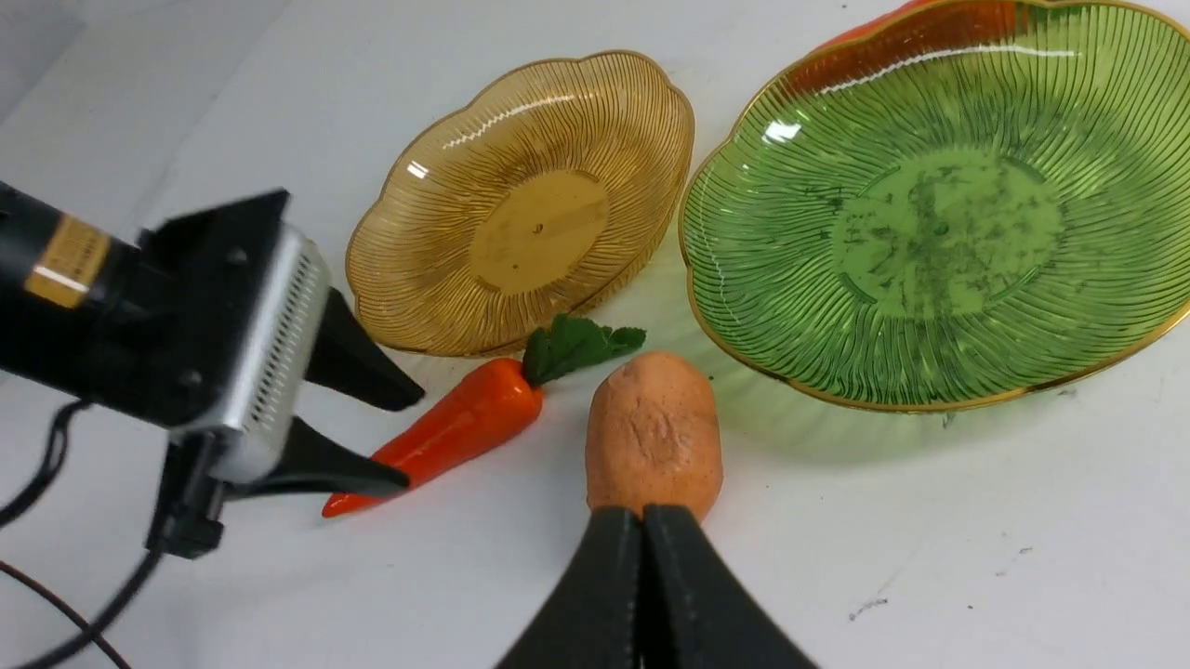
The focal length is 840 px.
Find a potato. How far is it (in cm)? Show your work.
Location: (654, 452)
Opposite edges: (587, 427), (719, 440)
Size in pixels = sqrt((719 - 587)^2 + (440 - 427)^2) = 133 px
Physical size ≈ 5.9 cm
Distance from the camera = focal length * physical size / size in pixels = 840 * 5.9 / 133 = 37.3 cm
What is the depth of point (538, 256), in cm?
53.9
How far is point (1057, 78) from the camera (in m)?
0.428
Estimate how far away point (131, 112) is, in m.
1.042
